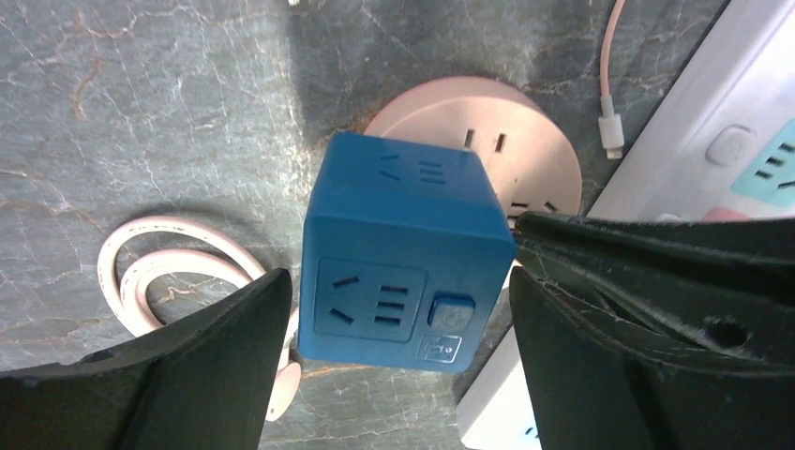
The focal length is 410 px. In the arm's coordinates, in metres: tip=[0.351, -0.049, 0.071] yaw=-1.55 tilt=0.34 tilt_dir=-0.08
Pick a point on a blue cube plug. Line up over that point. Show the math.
Blue cube plug: at (410, 246)
Going straight down, the gripper lands at: (398, 276)
Error right in the picture ≈ 0.003 m
Error up in the picture ≈ 0.034 m
Picture right, in the arm's axes = (cos(yaw), sin(yaw)) = (cos(-1.55), sin(-1.55)) = (0.021, -1.000)
Picture up, in the arm's axes = (-sin(yaw), cos(yaw)) = (1.000, 0.021)
Move = error right · picture right + error up · picture up = 0.003 · (0.021, -1.000) + 0.034 · (1.000, 0.021) = (0.034, -0.002) m
Target = tip + move = (0.351, -0.049) + (0.034, -0.002) = (0.385, -0.051) m
Length of the move = √(0.034² + (-0.002)²) = 0.034 m
Already lined up (within 0.02 m)? 0.034 ≥ 0.02, so no
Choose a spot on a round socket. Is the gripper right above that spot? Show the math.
Round socket: at (468, 112)
Going straight down, the gripper lands at: (398, 276)
Error right in the picture ≈ 0.027 m
Error up in the picture ≈ 0.051 m
Picture right, in the arm's axes = (cos(yaw), sin(yaw)) = (cos(-1.55), sin(-1.55)) = (0.021, -1.000)
Picture up, in the arm's axes = (-sin(yaw), cos(yaw)) = (1.000, 0.021)
Move = error right · picture right + error up · picture up = 0.027 · (0.021, -1.000) + 0.051 · (1.000, 0.021) = (0.052, -0.026) m
Target = tip + move = (0.351, -0.049) + (0.052, -0.026) = (0.403, -0.075) m
Length of the move = √(0.052² + (-0.026)²) = 0.058 m
Lined up (within 0.02 m)? 0.058 ≥ 0.02, so no
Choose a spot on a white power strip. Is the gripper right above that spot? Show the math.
White power strip: at (727, 108)
Going straight down, the gripper lands at: (398, 276)
Error right in the picture ≈ 0.127 m
Error up in the picture ≈ 0.052 m
Picture right, in the arm's axes = (cos(yaw), sin(yaw)) = (cos(-1.55), sin(-1.55)) = (0.021, -1.000)
Picture up, in the arm's axes = (-sin(yaw), cos(yaw)) = (1.000, 0.021)
Move = error right · picture right + error up · picture up = 0.127 · (0.021, -1.000) + 0.052 · (1.000, 0.021) = (0.055, -0.126) m
Target = tip + move = (0.351, -0.049) + (0.055, -0.126) = (0.406, -0.175) m
Length of the move = √(0.055² + (-0.126)²) = 0.137 m
Lined up (within 0.02 m)? 0.137 ≥ 0.02, so no
